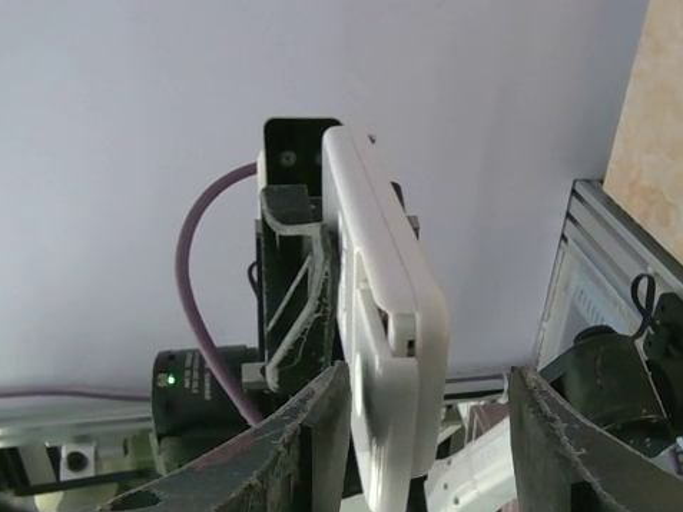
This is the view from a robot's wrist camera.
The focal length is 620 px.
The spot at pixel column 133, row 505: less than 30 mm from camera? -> no
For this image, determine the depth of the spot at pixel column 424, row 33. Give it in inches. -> 23.2 in or so.
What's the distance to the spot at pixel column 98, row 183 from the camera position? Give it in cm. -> Estimated at 63.8 cm.
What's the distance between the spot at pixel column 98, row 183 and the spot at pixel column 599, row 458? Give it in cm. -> It's about 62.1 cm.
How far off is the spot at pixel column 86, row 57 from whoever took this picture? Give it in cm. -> 57.5 cm, roughly.
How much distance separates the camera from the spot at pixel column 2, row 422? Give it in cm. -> That's 76.0 cm.
